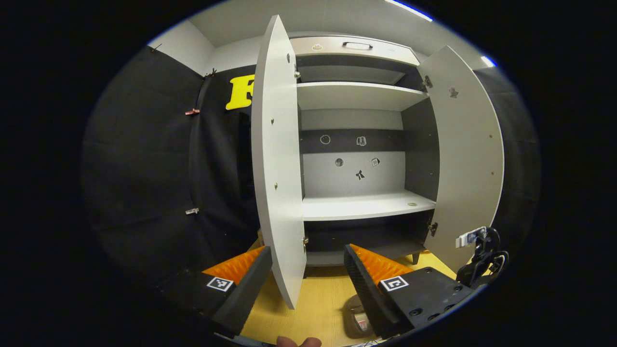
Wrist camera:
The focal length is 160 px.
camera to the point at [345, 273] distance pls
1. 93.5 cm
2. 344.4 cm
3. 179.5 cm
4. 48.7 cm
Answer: 4.
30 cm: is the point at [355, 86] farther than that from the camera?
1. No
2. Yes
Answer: 2.
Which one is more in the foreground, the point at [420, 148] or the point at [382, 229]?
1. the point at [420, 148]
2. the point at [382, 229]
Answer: 1.
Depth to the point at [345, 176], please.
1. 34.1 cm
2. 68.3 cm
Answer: 2.
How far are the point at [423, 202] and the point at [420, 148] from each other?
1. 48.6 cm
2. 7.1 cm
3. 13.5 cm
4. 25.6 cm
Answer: 4.
